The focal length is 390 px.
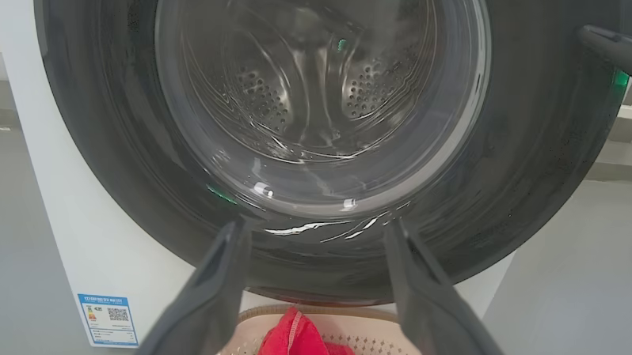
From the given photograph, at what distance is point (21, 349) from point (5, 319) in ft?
0.22

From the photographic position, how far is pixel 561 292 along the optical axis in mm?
864

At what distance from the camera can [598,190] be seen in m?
1.32

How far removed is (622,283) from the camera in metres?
0.94

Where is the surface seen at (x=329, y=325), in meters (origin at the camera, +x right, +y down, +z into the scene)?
(0.020, 0.216, 0.549)

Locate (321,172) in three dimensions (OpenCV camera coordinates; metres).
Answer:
(0.008, -0.005, 0.471)

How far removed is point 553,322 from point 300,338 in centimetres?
61.0

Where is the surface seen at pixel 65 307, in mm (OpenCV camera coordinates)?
(-406, 212, 606)

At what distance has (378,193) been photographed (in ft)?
1.51

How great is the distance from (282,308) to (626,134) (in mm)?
1521

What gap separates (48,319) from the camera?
0.58 metres

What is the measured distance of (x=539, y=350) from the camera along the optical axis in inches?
27.77

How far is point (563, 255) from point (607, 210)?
39.8cm

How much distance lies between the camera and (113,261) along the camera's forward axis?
1.635ft

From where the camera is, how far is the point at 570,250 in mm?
1020

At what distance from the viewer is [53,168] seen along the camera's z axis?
430 millimetres

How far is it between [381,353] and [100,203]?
1.424ft

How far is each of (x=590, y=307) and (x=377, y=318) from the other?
0.63 m
